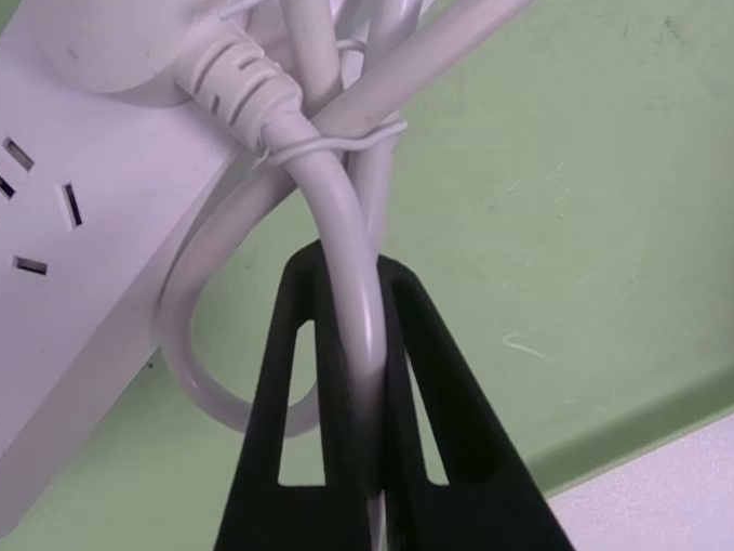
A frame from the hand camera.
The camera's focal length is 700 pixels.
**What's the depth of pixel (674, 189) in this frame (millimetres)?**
223 millimetres

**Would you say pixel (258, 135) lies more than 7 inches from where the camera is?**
nope

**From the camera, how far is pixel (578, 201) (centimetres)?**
21.8 centimetres

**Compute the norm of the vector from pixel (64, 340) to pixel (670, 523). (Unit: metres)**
0.208 metres

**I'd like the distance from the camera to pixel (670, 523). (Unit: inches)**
9.4 inches

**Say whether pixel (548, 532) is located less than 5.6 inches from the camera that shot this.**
yep

